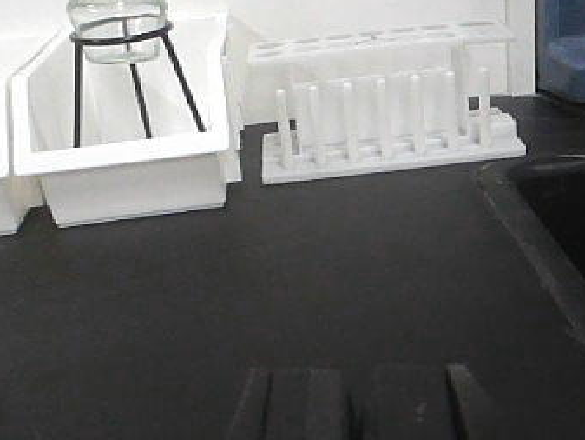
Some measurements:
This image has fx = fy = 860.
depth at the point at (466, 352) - 0.436 metres
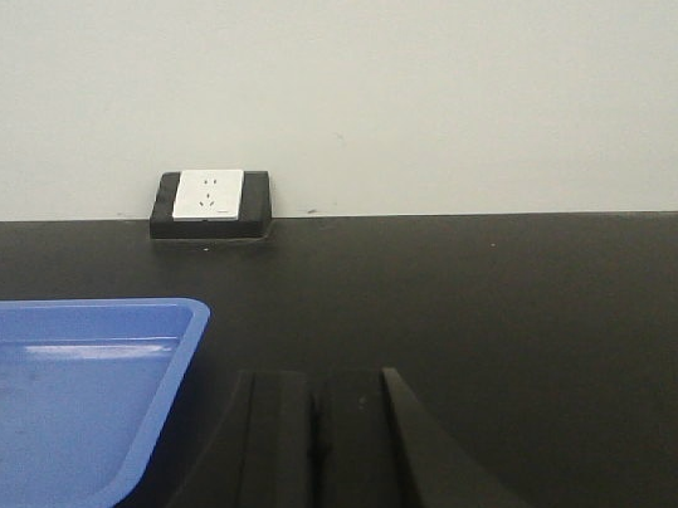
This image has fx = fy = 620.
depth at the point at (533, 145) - 0.816 metres
